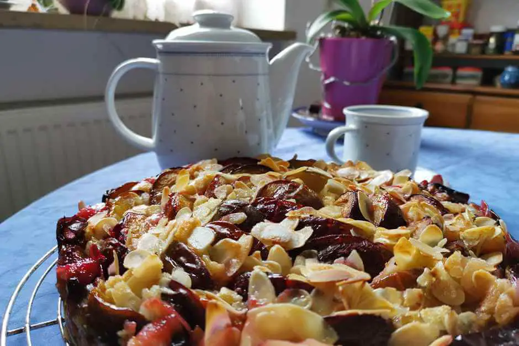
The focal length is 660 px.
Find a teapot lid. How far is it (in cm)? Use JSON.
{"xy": [212, 30], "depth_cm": 70.4}
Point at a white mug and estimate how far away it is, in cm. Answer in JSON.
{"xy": [380, 136], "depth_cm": 72.5}
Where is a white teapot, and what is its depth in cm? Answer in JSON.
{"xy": [212, 93], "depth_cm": 68.2}
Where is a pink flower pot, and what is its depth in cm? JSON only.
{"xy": [352, 70], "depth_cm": 104.1}
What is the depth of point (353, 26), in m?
1.06
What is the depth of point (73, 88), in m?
1.20
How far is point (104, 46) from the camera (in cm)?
121.7
